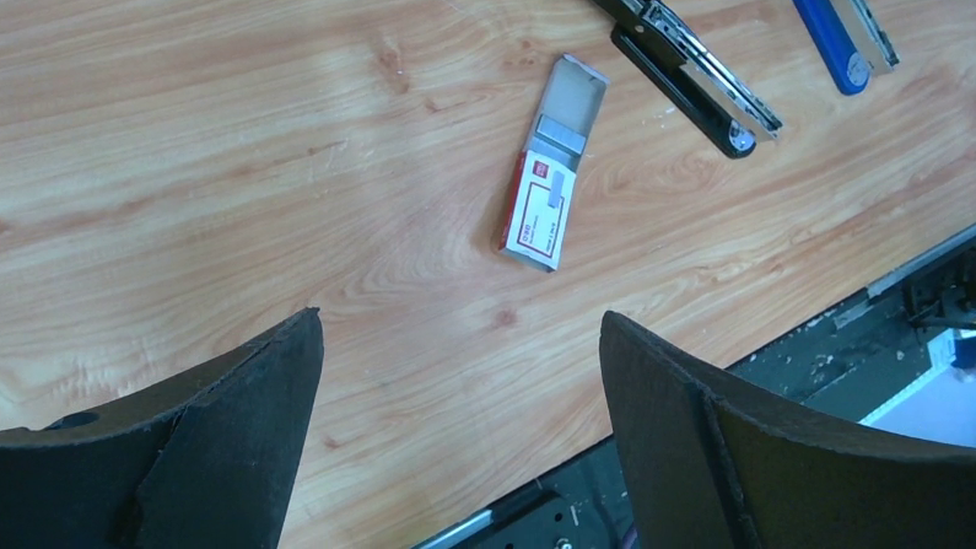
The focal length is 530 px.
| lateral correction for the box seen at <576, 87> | right |
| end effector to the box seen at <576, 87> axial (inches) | 9.1 |
